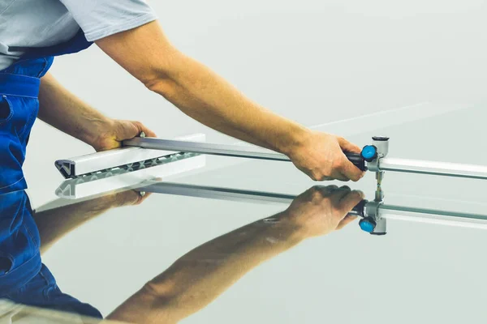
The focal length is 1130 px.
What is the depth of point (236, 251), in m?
1.424
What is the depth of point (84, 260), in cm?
140.1
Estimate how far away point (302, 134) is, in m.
1.774
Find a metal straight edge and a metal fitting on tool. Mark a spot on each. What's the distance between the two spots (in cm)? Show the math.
Metal straight edge: at (206, 149), depth ≈ 191.2 cm
Metal fitting on tool: at (376, 152), depth ≈ 175.3 cm
Offset across the image ≈ 26.8 cm
Depth offset = 191.2 - 175.3 = 15.9 cm
Straight-line distance = √(offset across the image² + depth offset²) = √(26.8² + 15.9²) = 31.2 cm
